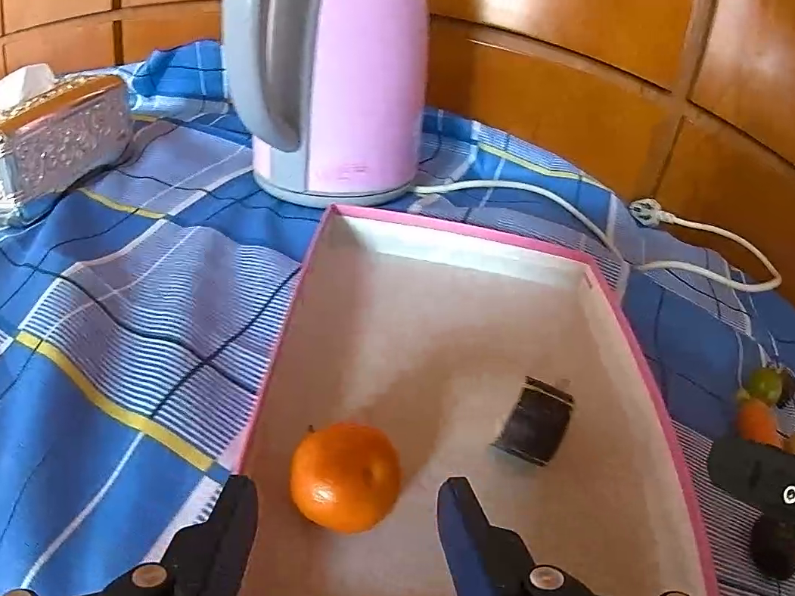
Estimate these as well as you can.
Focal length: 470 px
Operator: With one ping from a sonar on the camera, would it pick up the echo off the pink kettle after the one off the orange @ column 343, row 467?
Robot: yes
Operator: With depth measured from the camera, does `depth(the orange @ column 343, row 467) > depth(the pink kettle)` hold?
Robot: no
